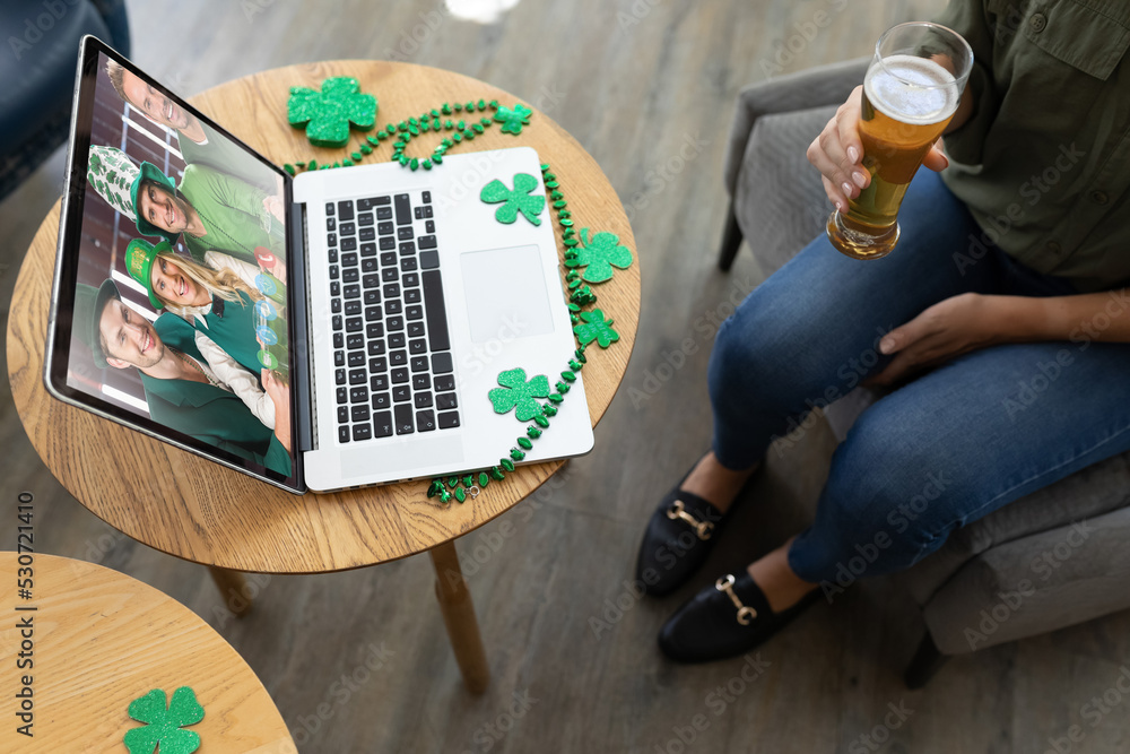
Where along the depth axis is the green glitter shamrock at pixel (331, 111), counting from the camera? Approx. 4 ft.
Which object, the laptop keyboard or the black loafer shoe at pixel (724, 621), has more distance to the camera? The black loafer shoe.
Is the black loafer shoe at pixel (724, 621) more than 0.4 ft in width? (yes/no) No.
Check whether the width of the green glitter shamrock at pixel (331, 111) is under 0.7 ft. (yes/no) Yes.
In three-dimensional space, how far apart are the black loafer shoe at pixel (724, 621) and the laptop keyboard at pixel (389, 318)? Approx. 2 ft.
